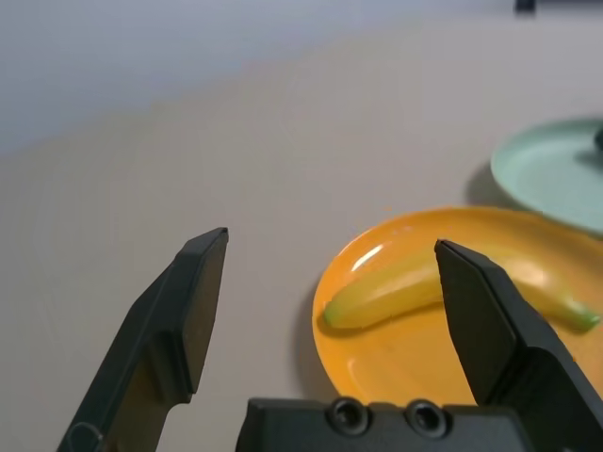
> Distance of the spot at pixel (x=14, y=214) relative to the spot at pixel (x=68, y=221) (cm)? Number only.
10.7
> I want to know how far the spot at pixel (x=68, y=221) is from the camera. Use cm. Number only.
41.4
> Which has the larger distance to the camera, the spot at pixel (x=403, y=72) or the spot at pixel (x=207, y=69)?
spot at pixel (x=207, y=69)
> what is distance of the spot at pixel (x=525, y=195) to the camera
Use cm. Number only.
28.5
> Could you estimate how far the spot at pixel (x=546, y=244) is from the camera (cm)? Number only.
24.3
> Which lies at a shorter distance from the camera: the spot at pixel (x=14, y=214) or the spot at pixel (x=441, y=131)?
spot at pixel (x=441, y=131)
